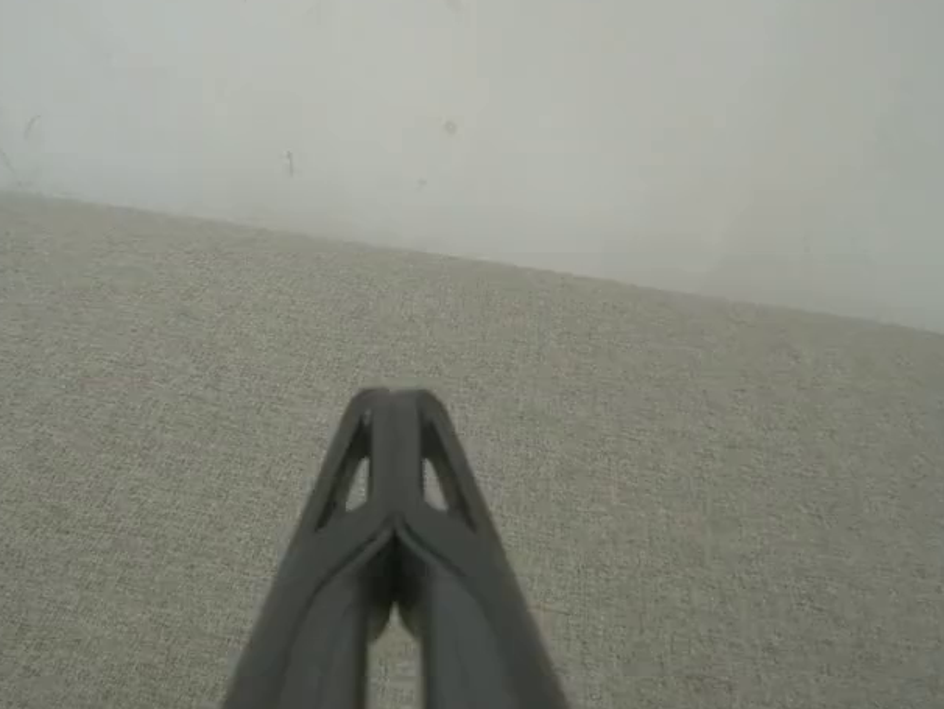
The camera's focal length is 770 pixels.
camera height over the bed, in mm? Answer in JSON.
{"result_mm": 224}

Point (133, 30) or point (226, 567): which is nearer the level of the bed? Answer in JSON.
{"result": "point (226, 567)"}

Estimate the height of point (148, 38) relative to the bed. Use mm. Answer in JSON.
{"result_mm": 58}

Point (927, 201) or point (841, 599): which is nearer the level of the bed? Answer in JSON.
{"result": "point (841, 599)"}

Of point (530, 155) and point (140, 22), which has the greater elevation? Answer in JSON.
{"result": "point (140, 22)"}

